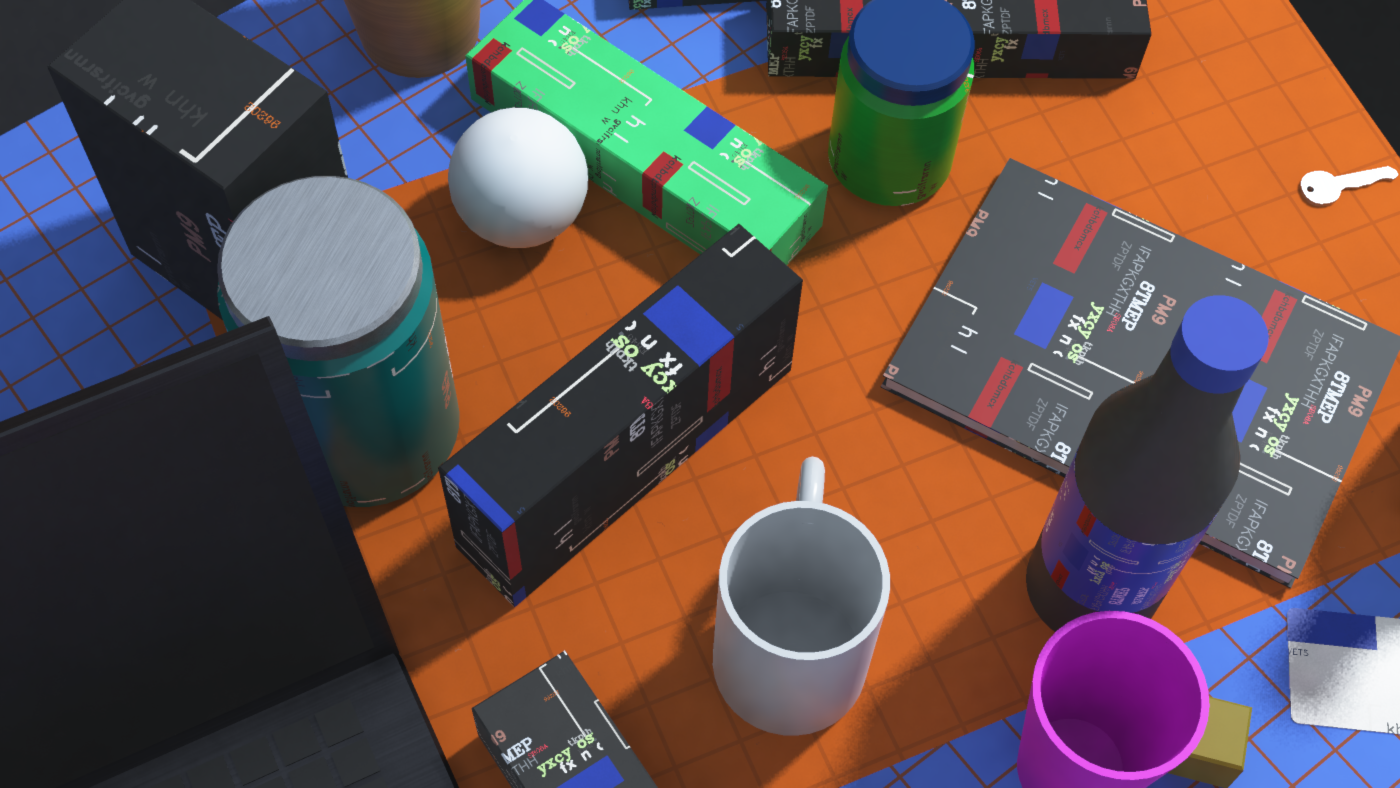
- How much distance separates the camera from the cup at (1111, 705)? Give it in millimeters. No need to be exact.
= 830
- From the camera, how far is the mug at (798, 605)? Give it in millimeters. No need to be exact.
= 872
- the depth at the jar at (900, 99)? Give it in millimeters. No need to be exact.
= 896
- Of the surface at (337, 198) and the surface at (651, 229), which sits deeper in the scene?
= surface at (651, 229)
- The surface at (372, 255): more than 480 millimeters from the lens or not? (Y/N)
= Y.
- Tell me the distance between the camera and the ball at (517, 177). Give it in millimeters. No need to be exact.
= 906
